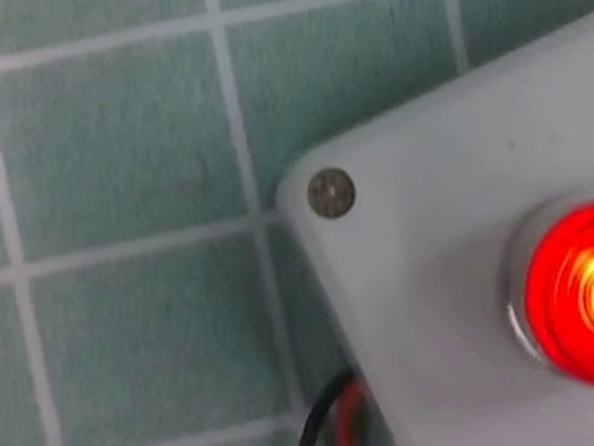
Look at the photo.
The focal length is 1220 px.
Operator: I'd like the distance from the camera to the spot at pixel (357, 144).
A) 5 centimeters
B) 18 centimeters
C) 9 centimeters
D) 34 centimeters
Robot: B
Operator: Which is the far one, the spot at pixel (501, 254) or the spot at pixel (278, 343)?
A) the spot at pixel (501, 254)
B) the spot at pixel (278, 343)
Robot: B
Operator: what depth is the spot at pixel (146, 345) at
A) 7 centimeters
B) 13 centimeters
C) 24 centimeters
Robot: C
